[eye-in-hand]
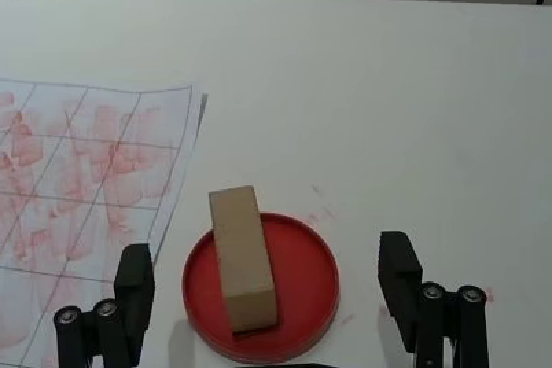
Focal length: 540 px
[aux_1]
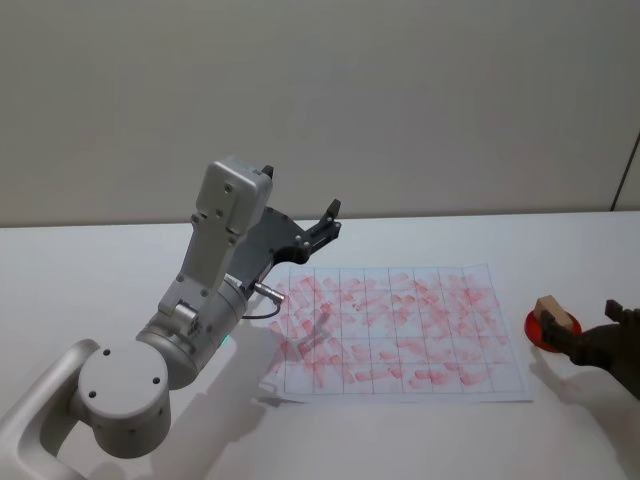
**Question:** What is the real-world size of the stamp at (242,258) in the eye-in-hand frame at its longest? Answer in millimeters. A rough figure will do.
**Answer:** 56 mm

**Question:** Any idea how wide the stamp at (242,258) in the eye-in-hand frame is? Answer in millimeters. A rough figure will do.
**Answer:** 18 mm

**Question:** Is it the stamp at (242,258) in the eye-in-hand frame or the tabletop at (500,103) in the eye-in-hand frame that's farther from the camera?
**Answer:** the tabletop

